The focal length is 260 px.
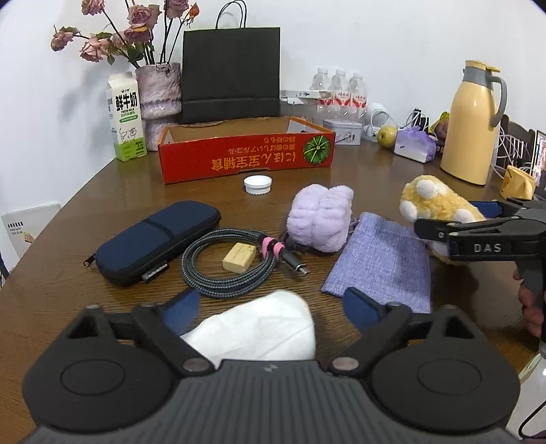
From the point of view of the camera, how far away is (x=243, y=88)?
1.904 feet

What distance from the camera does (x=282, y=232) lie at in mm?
288

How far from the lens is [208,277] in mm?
216

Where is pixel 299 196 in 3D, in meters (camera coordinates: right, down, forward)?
(0.028, -0.033, 0.264)

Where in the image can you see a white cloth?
(259, 328)

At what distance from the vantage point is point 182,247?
0.237 m

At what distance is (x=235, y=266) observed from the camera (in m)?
0.224

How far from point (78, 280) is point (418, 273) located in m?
0.347

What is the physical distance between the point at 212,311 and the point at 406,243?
0.216 meters

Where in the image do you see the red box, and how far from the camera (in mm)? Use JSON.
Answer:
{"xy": [246, 154], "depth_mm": 425}

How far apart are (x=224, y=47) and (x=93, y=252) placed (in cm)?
56.1

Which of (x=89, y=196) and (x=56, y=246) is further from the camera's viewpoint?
(x=89, y=196)

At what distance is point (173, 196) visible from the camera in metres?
0.372

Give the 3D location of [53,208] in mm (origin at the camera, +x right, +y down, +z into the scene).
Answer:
(-849, -76, 715)

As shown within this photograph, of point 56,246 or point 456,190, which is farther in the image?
point 456,190

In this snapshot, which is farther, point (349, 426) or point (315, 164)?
point (315, 164)

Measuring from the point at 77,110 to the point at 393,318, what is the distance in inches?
36.90

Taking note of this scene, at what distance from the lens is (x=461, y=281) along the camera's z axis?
0.210 metres

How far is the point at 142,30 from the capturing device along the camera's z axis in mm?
377
